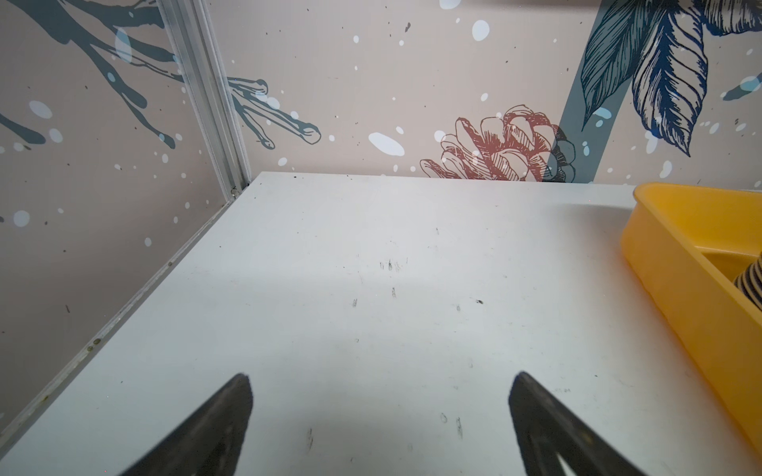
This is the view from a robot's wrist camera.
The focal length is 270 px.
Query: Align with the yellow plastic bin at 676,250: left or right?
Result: right
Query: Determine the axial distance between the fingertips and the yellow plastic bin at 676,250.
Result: 128 mm
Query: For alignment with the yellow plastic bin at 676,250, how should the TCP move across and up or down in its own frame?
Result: 246 mm to the right, 24 mm down
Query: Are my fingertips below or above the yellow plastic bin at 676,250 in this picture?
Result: below
